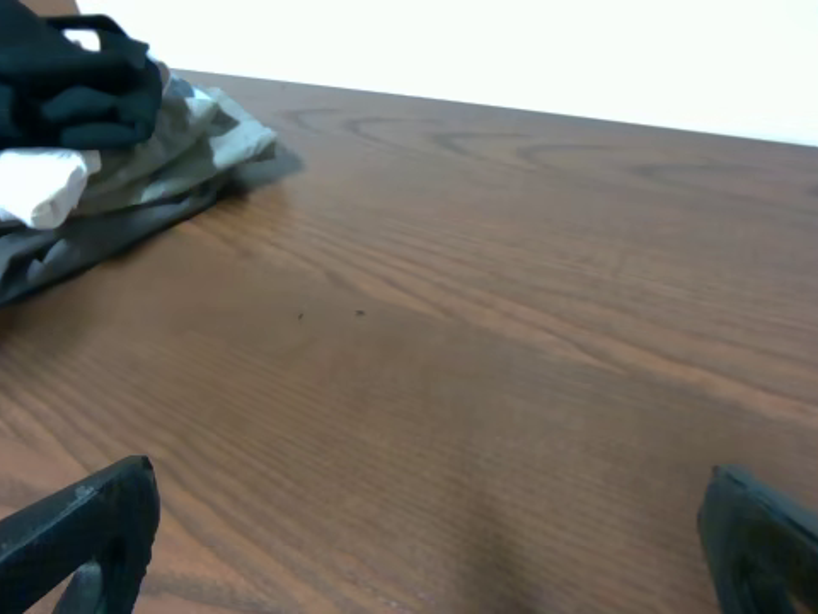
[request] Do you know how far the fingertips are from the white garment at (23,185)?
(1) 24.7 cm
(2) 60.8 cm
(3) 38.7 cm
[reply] (3)
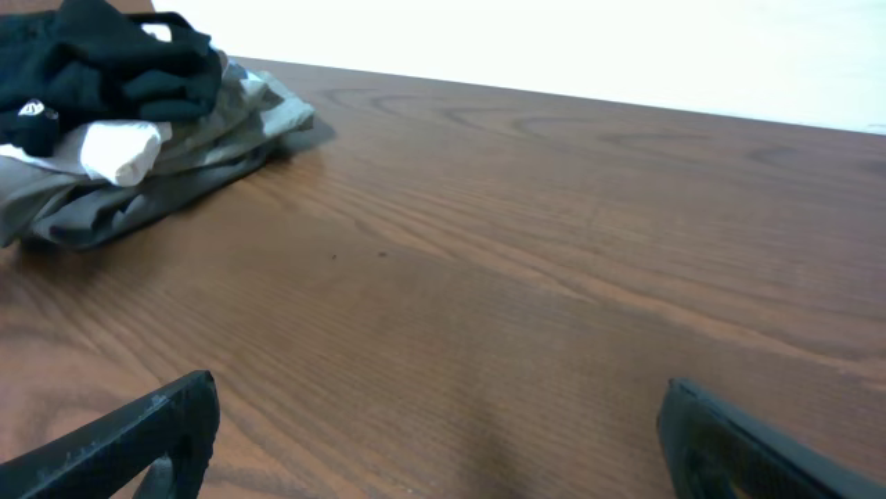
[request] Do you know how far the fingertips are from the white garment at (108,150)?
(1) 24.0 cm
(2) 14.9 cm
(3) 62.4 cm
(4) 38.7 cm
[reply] (4)
